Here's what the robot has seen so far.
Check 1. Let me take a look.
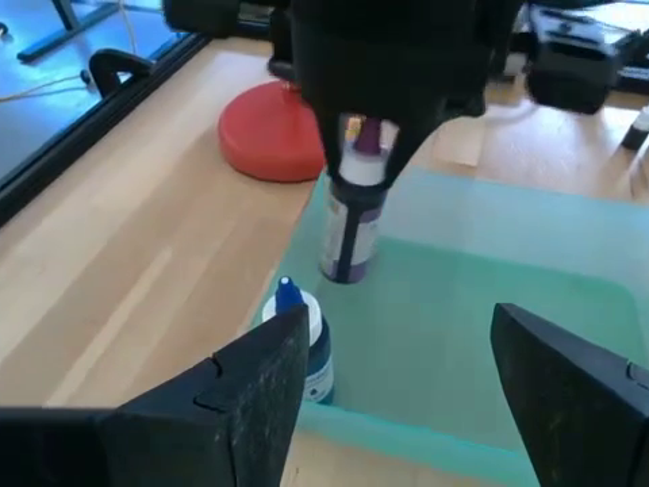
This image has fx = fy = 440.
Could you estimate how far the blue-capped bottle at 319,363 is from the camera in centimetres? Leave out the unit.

21.8

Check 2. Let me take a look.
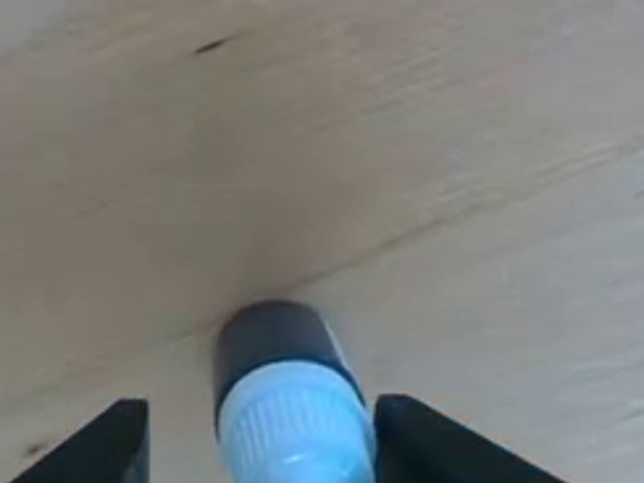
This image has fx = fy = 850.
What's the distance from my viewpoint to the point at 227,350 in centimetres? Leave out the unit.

12.0

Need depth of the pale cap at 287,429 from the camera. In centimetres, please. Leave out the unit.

9.5

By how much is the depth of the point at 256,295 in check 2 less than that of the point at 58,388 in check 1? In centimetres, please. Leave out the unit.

15.9

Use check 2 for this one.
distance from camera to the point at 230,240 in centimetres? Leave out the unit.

12.5

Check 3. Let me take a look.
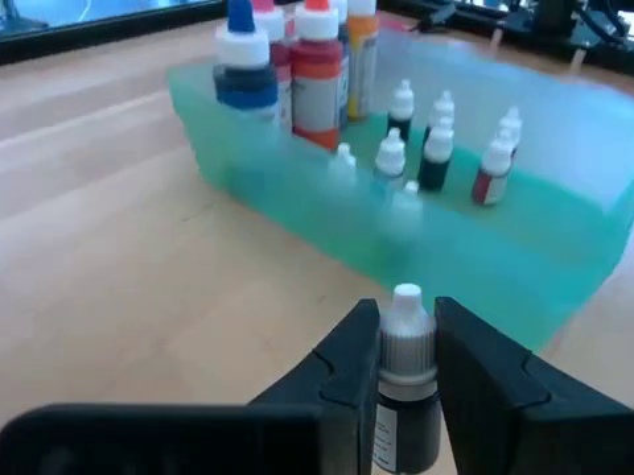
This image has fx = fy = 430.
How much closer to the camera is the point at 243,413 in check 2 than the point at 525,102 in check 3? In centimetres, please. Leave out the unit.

22.0

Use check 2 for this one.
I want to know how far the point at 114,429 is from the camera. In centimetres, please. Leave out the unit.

8.9

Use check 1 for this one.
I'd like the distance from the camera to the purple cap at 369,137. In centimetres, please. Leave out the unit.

22.1

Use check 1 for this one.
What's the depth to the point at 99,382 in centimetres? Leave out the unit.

28.9

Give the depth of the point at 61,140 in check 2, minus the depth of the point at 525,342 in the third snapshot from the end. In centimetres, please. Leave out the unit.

3.1

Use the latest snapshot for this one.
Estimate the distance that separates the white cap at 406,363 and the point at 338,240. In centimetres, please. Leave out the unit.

16.7

